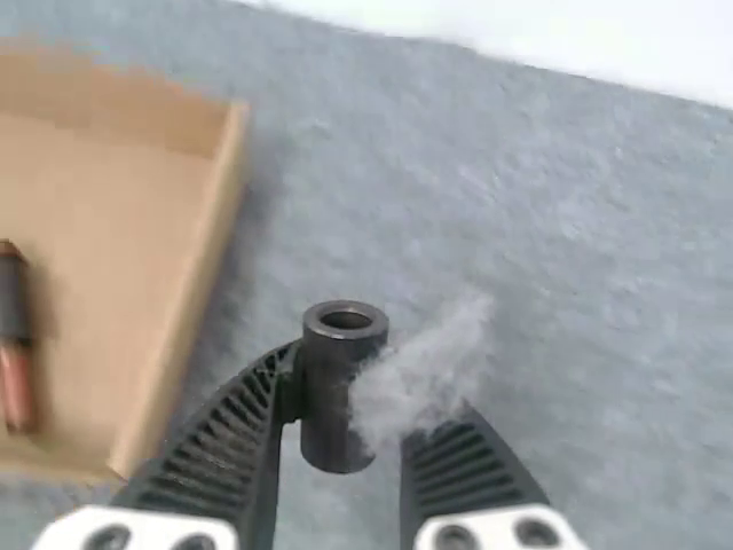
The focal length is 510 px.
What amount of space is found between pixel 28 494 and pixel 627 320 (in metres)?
0.346

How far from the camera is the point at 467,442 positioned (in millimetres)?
98

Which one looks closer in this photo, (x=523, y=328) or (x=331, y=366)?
(x=331, y=366)

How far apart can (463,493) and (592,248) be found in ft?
1.015

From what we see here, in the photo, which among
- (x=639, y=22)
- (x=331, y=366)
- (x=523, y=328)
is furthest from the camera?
(x=639, y=22)

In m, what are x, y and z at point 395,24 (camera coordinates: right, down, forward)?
(0.014, -0.197, 0.407)

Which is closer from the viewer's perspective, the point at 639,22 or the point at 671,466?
the point at 671,466

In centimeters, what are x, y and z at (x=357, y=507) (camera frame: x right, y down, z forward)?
(-0.9, 10.9, 24.4)

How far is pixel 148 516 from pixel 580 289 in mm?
322

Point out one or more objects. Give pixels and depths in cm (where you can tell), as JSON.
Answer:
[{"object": "black sleeve", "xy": [335, 384], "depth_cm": 11.3}, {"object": "cardboard box", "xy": [219, 229]}]

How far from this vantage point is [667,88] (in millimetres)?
433

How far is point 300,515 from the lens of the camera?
0.772ft

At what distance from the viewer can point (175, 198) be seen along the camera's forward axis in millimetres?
308

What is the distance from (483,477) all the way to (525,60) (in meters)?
0.405

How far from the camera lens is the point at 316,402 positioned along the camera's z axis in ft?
0.385

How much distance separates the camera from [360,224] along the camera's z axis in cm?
33.5

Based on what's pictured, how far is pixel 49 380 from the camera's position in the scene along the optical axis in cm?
24.7

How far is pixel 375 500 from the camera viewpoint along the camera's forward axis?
0.811 feet
